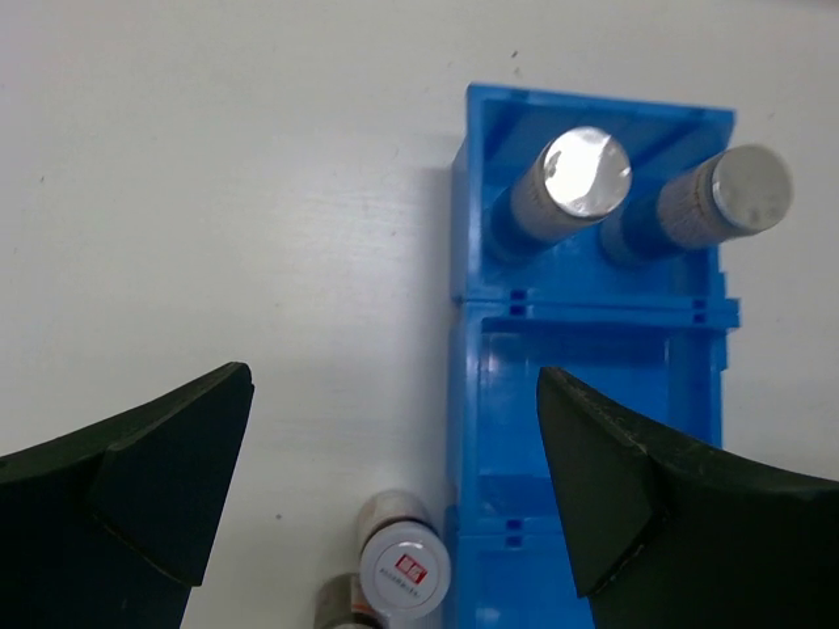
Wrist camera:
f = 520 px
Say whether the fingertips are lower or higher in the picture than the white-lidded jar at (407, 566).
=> Higher
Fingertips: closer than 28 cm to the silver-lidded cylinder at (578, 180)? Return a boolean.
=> True
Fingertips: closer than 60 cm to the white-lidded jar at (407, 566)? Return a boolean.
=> True
